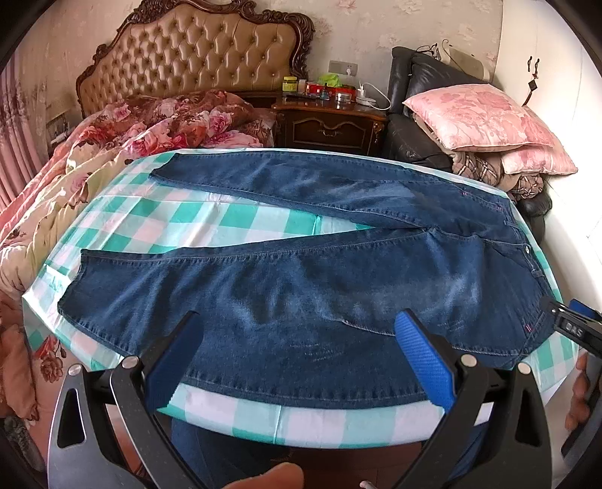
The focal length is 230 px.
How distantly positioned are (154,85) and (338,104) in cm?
134.5

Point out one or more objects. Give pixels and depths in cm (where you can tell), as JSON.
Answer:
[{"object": "jeans", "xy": [301, 301], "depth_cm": 27.6}, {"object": "bed", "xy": [113, 143]}, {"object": "black armchair", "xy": [411, 125], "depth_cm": 86.5}]

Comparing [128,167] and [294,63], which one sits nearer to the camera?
[128,167]

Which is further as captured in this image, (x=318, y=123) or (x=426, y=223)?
(x=318, y=123)

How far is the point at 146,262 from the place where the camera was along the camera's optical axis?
308 mm

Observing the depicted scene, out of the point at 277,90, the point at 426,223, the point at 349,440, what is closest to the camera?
the point at 349,440

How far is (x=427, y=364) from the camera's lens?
74 mm

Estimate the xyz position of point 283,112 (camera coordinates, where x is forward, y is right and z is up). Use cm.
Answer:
(98.2, -8.7, 65.5)

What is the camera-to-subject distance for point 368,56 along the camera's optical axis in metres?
1.02

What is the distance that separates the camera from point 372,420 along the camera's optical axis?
0.18 meters

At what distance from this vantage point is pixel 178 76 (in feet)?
3.59

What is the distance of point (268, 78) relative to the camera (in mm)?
1125

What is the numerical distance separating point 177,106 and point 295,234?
1.20 metres

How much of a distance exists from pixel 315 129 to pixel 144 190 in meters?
0.86

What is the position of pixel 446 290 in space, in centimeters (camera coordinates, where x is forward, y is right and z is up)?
(28.3, 21.1, -6.1)

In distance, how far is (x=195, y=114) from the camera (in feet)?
2.76

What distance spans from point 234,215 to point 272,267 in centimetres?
13.4

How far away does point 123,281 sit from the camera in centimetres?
28.0
